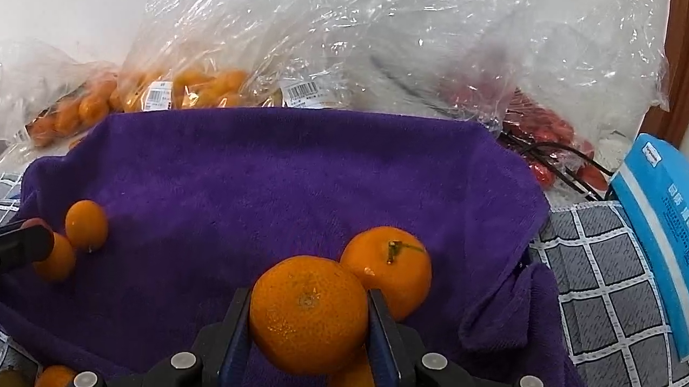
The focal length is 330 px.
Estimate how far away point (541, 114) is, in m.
0.235
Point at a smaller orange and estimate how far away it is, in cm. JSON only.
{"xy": [87, 227], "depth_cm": 17.8}
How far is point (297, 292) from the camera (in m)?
0.099
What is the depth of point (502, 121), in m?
0.219
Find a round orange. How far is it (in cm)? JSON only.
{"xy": [390, 261], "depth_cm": 13.2}
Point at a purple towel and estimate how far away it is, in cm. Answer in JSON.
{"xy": [207, 195], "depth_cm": 22.4}
